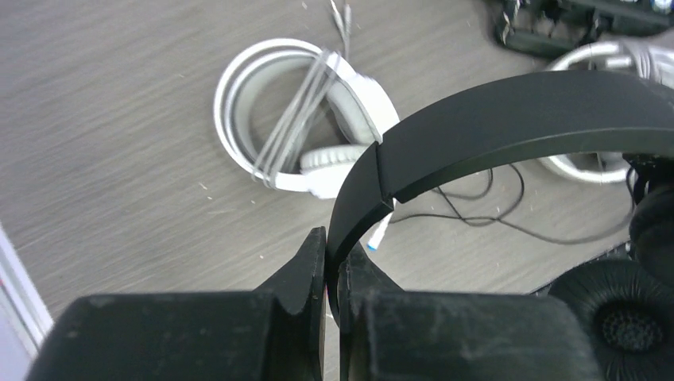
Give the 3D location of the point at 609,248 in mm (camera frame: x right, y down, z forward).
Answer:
(397, 82, 495)

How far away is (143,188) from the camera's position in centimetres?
43.8

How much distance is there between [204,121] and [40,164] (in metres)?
0.21

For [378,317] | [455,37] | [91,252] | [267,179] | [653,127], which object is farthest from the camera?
[455,37]

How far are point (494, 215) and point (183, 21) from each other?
1.609 ft

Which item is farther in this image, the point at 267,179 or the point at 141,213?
the point at 141,213

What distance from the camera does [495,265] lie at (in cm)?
48.1

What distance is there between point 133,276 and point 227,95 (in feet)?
0.86

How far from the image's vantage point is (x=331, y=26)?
0.46 meters

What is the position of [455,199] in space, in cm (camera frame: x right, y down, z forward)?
(16.3, 1.0, 47.4)

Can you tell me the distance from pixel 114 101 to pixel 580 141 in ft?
1.65

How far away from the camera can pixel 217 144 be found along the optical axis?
0.45 meters

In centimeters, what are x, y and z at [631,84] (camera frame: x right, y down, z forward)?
(7.1, -2.6, 8.1)

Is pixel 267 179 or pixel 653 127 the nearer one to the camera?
pixel 653 127

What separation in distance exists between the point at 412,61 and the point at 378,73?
1.94 inches

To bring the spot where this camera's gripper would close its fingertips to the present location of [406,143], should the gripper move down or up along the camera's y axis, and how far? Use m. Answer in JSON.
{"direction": "up", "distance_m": 0.031}

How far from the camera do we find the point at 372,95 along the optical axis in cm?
36.6

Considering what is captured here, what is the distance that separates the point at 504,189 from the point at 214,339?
20.19 inches

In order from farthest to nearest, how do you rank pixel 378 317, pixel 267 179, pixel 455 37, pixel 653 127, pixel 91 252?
pixel 455 37, pixel 91 252, pixel 267 179, pixel 653 127, pixel 378 317

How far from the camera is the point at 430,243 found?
47.2cm

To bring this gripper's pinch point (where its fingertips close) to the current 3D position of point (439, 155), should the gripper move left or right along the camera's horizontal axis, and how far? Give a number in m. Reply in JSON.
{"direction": "right", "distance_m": 0.027}

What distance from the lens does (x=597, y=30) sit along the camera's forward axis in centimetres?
44.7

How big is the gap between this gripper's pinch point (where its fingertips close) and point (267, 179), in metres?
0.27

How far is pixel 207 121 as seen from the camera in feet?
1.46

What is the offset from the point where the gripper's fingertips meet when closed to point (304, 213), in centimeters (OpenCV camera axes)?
(-4.0, 1.0, 30.7)

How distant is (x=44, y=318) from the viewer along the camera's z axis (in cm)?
43.2
